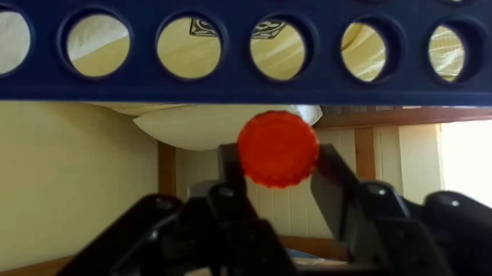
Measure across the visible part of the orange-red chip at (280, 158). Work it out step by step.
True size ≈ 2.9 cm
Endpoints: (269, 111), (287, 186)
Apparent size = sqrt((287 - 269)^2 + (186 - 111)^2) = 77 px
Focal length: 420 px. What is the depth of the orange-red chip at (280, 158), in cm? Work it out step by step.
Depth = focal length * true size / apparent size = 420 * 2.9 / 77 = 15.8 cm
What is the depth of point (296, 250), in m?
1.764
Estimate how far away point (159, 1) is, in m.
0.166
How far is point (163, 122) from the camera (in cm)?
167.9
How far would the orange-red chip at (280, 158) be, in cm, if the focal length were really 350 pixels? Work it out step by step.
Depth = focal length * true size / apparent size = 350 * 2.9 / 77 = 13.2 cm
